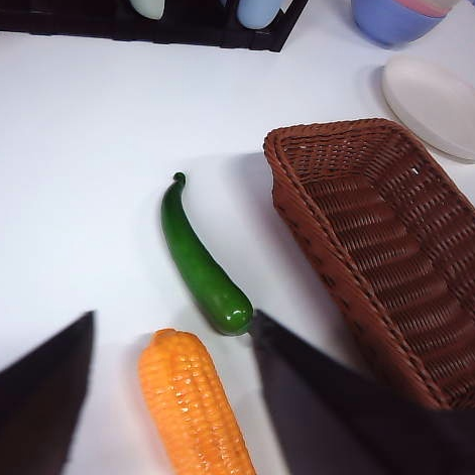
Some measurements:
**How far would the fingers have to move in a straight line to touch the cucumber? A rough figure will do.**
Approximately 219 millimetres

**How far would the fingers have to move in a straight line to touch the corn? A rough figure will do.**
Approximately 152 millimetres

